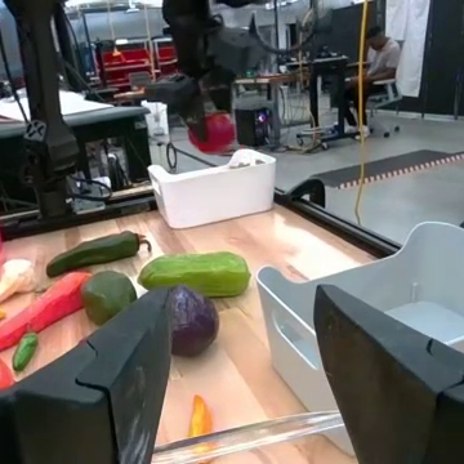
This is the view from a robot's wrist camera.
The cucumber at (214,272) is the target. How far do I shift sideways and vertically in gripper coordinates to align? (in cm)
0.2 cm to the left / 13.7 cm down

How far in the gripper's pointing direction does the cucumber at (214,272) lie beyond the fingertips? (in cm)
30.2 cm

